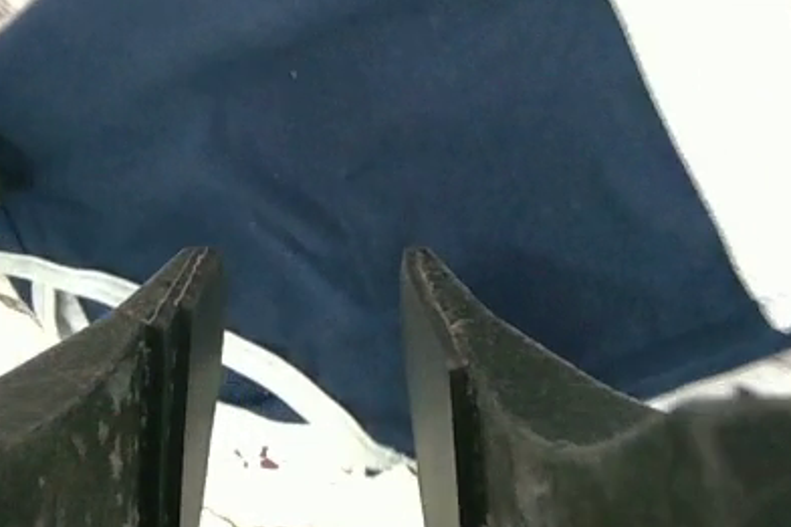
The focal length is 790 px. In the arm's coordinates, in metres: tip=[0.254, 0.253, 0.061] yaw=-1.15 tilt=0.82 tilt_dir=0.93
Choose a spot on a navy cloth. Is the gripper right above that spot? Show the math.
Navy cloth: at (348, 51)
Going straight down, the gripper lands at: (391, 223)
Gap right in the picture ≈ -0.009 m
Gap up in the picture ≈ 0.039 m
Picture right, in the arm's axes = (cos(yaw), sin(yaw)) = (cos(-1.15), sin(-1.15)) = (0.408, -0.913)
Picture up, in the arm's axes = (-sin(yaw), cos(yaw)) = (0.913, 0.408)
Move = gap right × picture right + gap up × picture up = -0.009 × (0.408, -0.913) + 0.039 × (0.913, 0.408) = (0.032, 0.024) m
Target = tip + move = (0.254, 0.253) + (0.032, 0.024) = (0.286, 0.277) m
Distance to move = √(0.032² + 0.024²) = 0.040 m
Lined up (within 0.02 m)? 0.040 ≥ 0.02, so no
